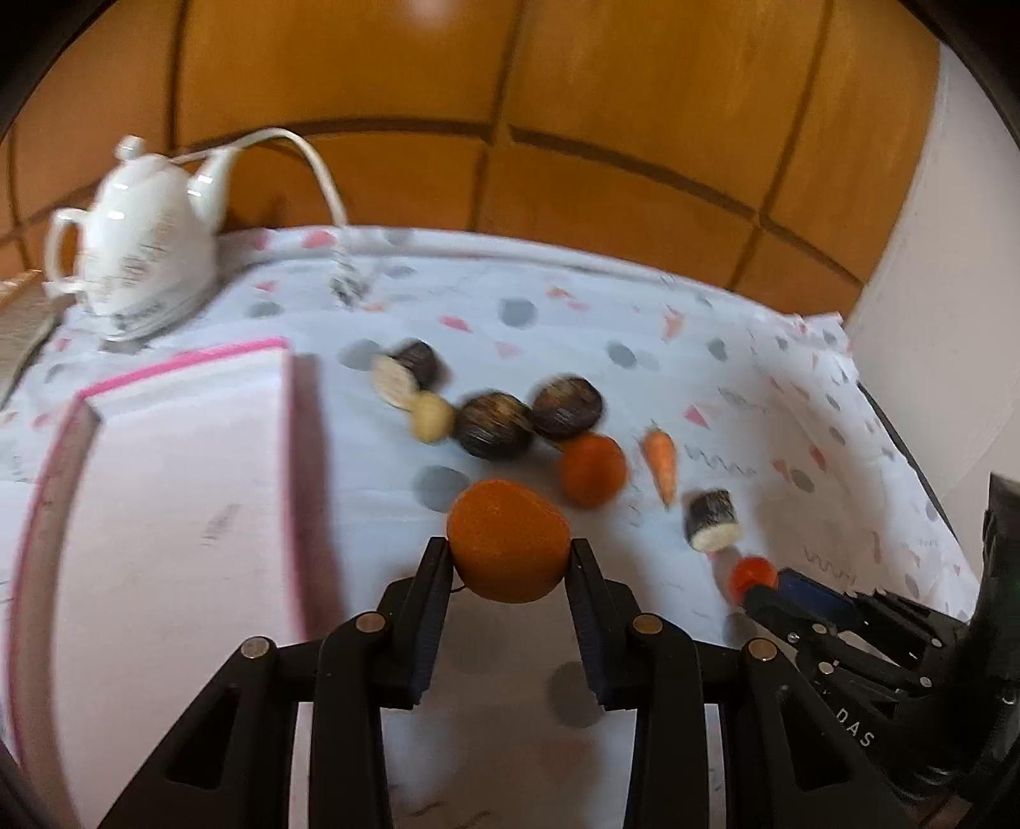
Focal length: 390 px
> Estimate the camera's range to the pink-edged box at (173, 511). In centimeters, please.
15.1
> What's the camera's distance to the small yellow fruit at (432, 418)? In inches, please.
8.2
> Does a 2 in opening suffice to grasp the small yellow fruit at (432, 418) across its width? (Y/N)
Y
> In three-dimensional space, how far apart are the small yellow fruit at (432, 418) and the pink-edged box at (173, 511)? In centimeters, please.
15.8
